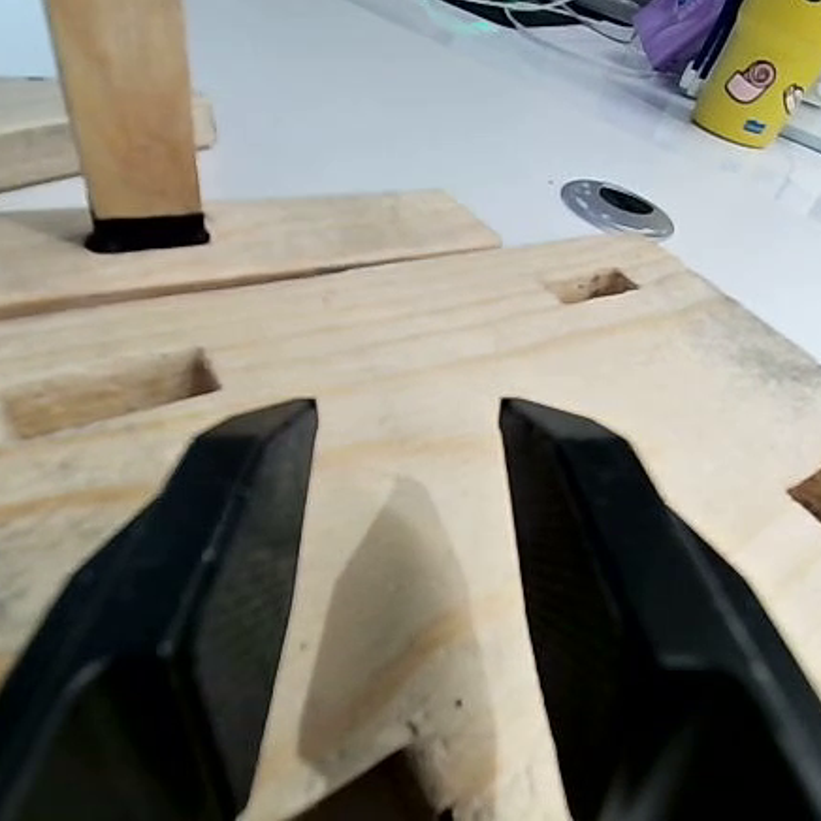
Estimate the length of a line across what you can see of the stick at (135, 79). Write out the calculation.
True span ≈ 2.7 cm
Opposite edges: (60, 87), (189, 74)
Span in pixels = √((189 − 60)² + (87 − 74)²) = 130 px
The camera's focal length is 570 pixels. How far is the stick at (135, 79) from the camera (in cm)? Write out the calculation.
Depth = focal length × true span ÷ span in pixels = 570 × 2.7 ÷ 130 = 11.8 cm
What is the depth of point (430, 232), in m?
0.186
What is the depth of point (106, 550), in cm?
6.3
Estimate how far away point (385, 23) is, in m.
0.470
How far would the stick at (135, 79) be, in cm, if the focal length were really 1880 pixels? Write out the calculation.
Depth = focal length × true span ÷ span in pixels = 1880 × 2.7 ÷ 130 = 39.0 cm
